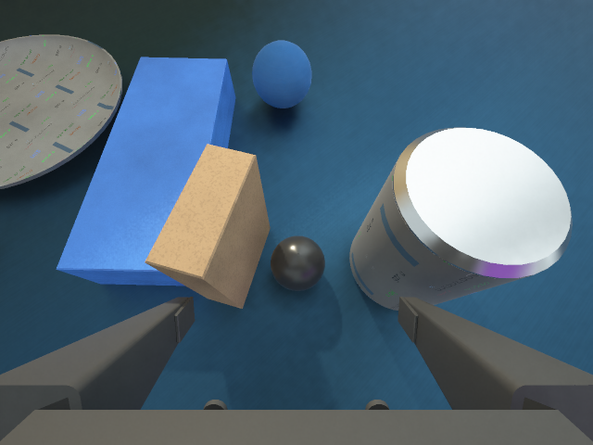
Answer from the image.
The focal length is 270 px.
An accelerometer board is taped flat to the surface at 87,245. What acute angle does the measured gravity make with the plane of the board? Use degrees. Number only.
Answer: 90
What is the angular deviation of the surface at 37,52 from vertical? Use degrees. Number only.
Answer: 66
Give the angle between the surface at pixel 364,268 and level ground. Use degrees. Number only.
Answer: 90
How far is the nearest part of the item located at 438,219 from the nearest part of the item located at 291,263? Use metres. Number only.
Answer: 0.021
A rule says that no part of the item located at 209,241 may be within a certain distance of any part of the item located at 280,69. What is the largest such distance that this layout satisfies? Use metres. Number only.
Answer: 0.115
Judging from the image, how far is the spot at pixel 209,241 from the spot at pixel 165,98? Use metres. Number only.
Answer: 0.169
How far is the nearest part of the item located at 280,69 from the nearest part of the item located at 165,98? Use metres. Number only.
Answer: 0.022
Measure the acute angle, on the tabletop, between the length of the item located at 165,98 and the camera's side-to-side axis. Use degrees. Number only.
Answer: 89
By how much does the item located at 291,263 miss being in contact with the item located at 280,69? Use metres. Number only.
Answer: 0.135
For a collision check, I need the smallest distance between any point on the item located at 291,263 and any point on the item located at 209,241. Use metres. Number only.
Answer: 0.012
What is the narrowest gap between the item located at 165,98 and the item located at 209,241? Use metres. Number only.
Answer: 0.005
